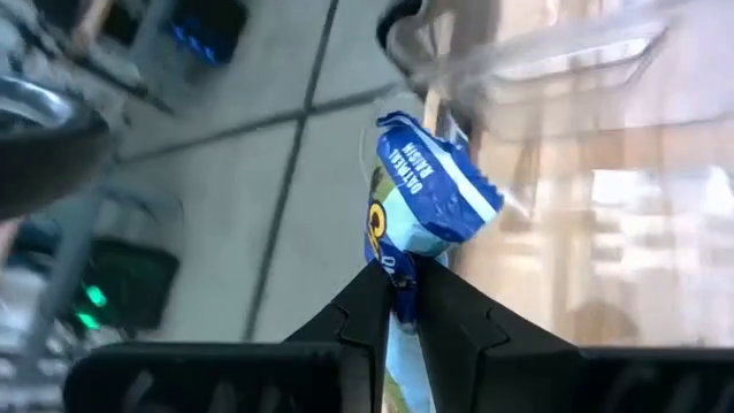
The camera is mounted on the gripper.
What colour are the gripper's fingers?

Black

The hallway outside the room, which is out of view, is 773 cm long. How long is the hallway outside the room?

The hallway is 773 cm long.

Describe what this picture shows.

A black gripper holds a crumpled blue snack wrapper over a light tiled floor, next to a blurry clear plastic container.

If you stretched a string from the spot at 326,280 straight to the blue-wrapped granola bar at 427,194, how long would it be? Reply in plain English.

The distance from the spot at 326,280 to the blue-wrapped granola bar at 427,194 is 1.43 m.

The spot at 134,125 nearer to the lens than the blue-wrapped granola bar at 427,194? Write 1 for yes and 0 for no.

0

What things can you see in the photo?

A black gripper, a blue wrapper, a clear plastic container, a tiled floor and some blurry dark equipment with green lights.

